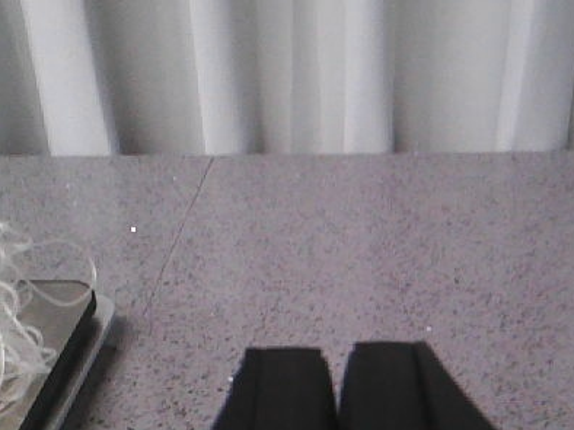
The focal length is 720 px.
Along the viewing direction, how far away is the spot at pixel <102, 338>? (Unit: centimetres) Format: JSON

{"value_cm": 41.1}

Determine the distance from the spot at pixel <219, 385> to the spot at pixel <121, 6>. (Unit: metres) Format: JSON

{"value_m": 0.389}

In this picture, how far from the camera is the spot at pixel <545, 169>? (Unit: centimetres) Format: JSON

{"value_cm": 61.5}

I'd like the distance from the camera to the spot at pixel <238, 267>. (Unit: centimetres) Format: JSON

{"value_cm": 50.3}

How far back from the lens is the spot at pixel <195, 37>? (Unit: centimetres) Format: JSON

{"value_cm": 62.6}

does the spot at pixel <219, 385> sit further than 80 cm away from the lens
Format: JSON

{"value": false}

